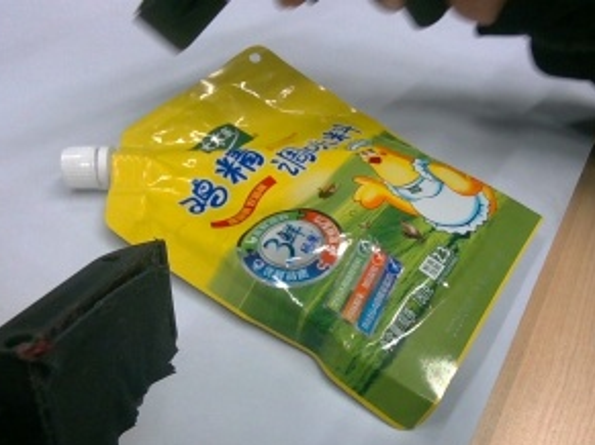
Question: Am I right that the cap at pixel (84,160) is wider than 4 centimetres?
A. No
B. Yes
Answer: A. No

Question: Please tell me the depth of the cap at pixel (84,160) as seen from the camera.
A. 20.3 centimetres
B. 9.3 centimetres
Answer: A. 20.3 centimetres

